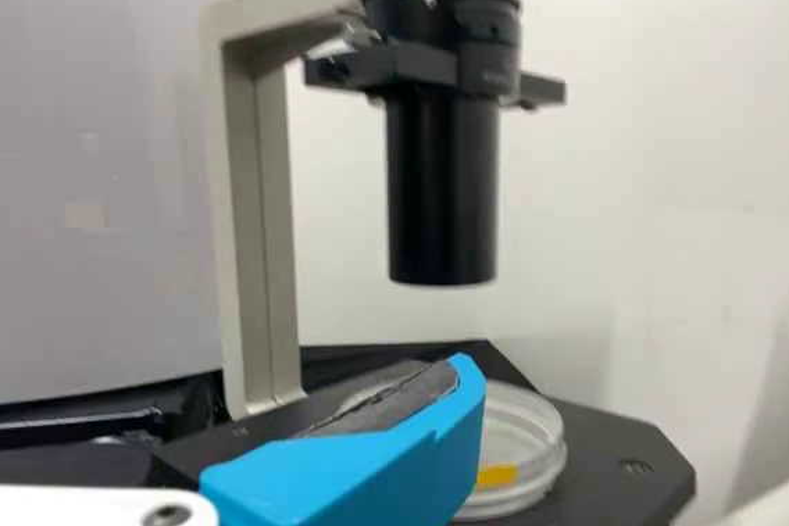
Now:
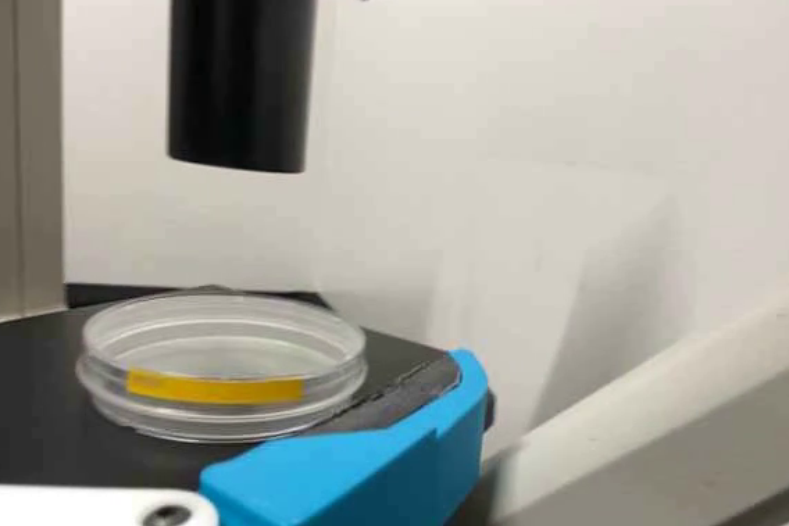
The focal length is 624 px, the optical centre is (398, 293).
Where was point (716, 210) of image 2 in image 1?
out of view
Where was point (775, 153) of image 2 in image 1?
out of view
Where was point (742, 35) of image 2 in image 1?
out of view
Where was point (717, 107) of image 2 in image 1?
out of view
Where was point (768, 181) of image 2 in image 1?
out of view
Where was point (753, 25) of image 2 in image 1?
out of view
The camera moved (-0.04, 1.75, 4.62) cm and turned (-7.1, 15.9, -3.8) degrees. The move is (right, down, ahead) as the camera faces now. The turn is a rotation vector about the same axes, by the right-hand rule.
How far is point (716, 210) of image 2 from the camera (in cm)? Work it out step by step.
Same point in image 1: out of view, so can't triangulate
Depth ≈ 33.5 cm
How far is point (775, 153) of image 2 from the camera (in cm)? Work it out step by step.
Same point in image 1: out of view, so can't triangulate
Depth ≈ 30.5 cm
